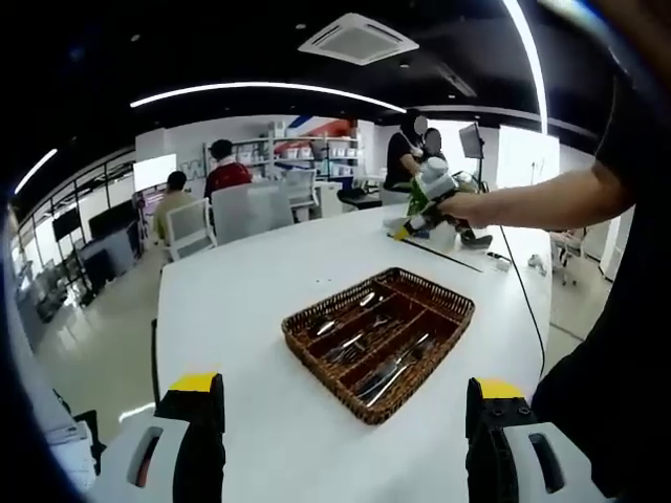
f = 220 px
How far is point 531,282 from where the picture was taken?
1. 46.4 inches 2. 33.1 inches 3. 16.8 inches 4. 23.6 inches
4. 23.6 inches
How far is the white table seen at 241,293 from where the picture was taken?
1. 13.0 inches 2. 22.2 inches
2. 22.2 inches
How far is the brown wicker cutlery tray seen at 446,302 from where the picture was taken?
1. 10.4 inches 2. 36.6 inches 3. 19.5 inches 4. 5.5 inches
3. 19.5 inches
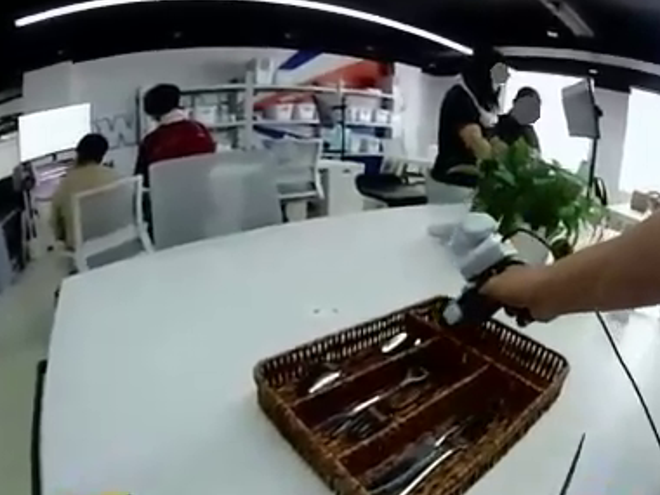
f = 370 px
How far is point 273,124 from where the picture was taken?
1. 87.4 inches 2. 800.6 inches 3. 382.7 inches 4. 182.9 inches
4. 182.9 inches
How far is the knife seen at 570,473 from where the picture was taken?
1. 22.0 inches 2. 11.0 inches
2. 11.0 inches
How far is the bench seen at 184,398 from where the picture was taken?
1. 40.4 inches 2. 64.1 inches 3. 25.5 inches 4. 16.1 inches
4. 16.1 inches
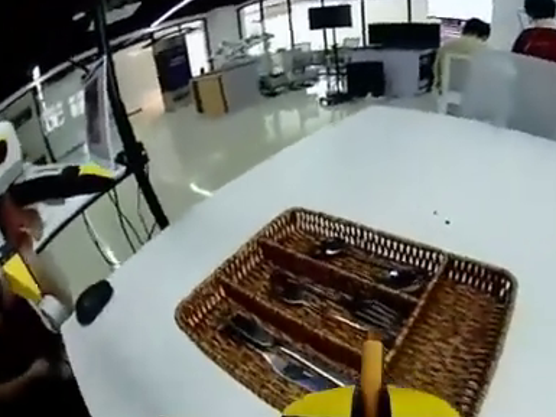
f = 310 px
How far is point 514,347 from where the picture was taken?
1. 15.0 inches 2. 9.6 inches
2. 9.6 inches
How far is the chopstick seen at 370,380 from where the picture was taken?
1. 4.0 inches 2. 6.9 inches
1. 4.0 inches
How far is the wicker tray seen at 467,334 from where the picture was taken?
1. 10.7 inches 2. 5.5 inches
1. 10.7 inches
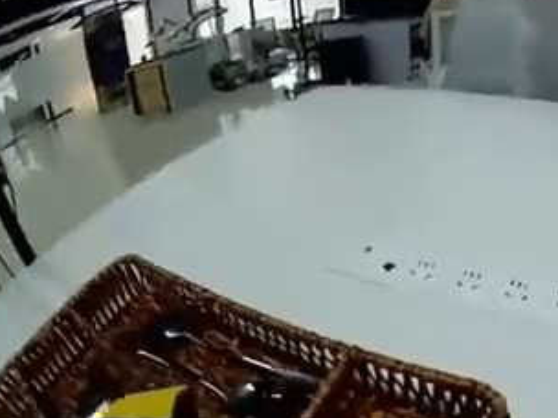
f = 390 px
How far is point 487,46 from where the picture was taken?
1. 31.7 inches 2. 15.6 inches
1. 31.7 inches
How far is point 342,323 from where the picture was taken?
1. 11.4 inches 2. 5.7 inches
1. 11.4 inches
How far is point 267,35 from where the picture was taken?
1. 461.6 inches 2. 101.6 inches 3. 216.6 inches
3. 216.6 inches
